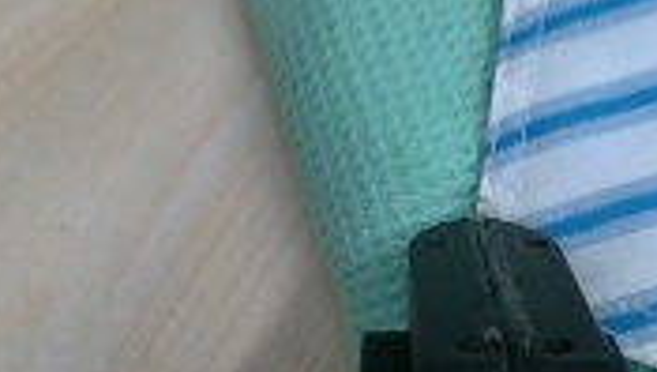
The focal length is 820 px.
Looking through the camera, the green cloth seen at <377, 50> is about 10.4 cm away.
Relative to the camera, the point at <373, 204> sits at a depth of 9.9 cm.
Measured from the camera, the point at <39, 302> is 12.5 cm away.
